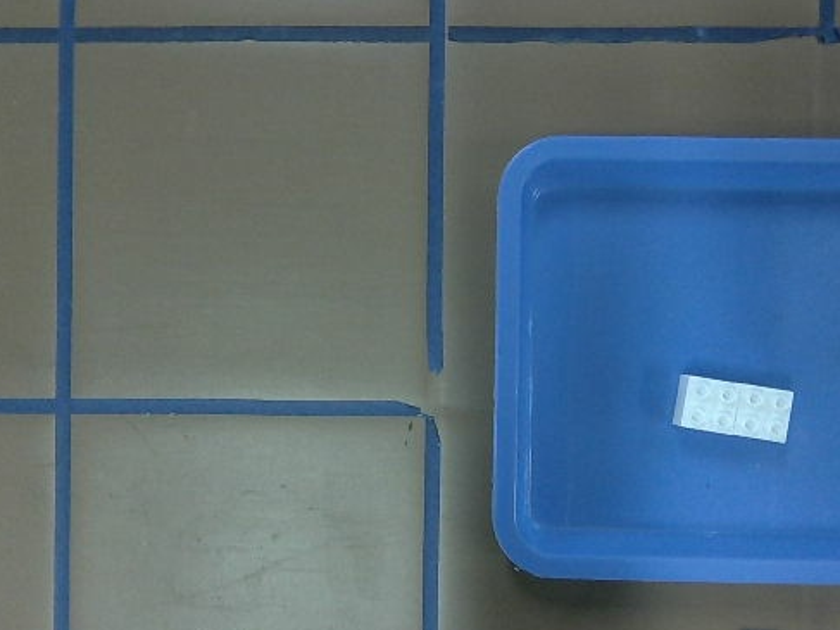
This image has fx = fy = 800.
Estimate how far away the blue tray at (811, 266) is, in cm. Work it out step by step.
Actual span ≈ 26.1 cm
Opposite edges: (736, 580), (742, 140)
Span in pixels = √((742 - 736)² + (580 - 140)²) = 440 px
Depth = focal length · actual span / span in pixels = 800 · 26.1 / 440 = 47.5 cm
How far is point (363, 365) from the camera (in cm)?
51.4
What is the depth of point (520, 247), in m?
0.479
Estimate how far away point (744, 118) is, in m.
0.506
